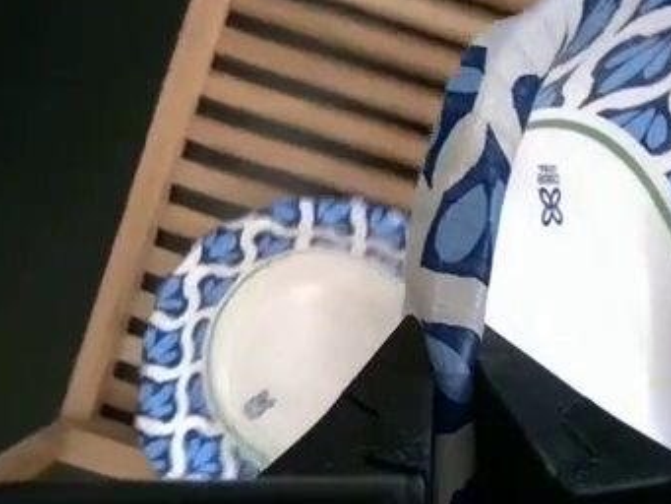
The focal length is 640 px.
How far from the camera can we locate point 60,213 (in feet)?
1.29

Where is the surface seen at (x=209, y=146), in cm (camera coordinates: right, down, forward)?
(-7.2, -6.1, 38.2)

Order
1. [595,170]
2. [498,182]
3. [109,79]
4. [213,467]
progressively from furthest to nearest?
1. [109,79]
2. [213,467]
3. [595,170]
4. [498,182]

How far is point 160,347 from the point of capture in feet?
1.05

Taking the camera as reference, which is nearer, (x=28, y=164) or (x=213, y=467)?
(x=213, y=467)

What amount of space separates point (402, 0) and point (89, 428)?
29.8cm

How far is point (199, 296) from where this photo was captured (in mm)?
330

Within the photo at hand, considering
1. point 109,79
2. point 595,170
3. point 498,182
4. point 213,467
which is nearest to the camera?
point 498,182

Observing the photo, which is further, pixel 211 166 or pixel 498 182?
pixel 211 166

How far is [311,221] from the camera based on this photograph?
340 millimetres

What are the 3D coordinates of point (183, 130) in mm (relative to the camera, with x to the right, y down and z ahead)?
(-86, -70, 378)

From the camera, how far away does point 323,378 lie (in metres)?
0.36

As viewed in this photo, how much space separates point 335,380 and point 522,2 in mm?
243

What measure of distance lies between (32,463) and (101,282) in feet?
0.36

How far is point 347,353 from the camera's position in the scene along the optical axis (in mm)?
357

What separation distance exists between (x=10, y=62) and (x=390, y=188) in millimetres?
235

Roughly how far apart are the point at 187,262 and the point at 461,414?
0.25 meters

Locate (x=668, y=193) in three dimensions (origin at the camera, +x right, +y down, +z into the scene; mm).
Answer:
(93, -16, 171)

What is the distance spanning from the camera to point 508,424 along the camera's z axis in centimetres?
6.9

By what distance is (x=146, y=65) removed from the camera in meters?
0.39

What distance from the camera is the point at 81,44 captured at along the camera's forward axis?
0.39 m

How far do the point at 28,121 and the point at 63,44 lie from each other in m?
0.05

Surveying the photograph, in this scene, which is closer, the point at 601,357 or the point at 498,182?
the point at 498,182
